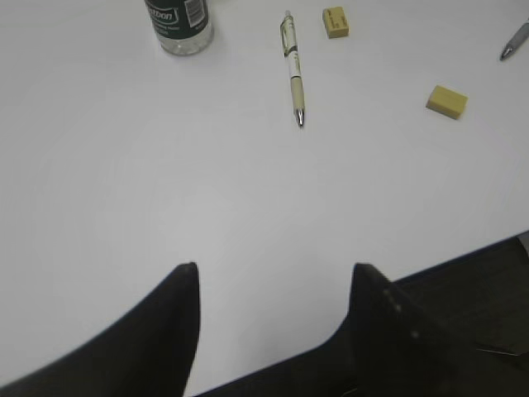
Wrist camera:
Approach-axis distance from fingertips to the pen at (x=287, y=26), please. -> 14.3 inches
Approach-axis distance from fingertips to the bottle, please. -> 12.4 inches
wrist camera vertical offset from the tool axis to the bottle -> 3.0 inches up
How far laterally do the gripper fingers have to travel to be aligned with the pen at (x=287, y=26)? -> 0.8 inches right
Tell me the up/down offset of the pen at (x=287, y=26) relative to the end effector's line of sight in the wrist image. -> 2.8 inches up
Q: lateral offset of the bottle from the end effector's fingertips. -> 3.3 inches left
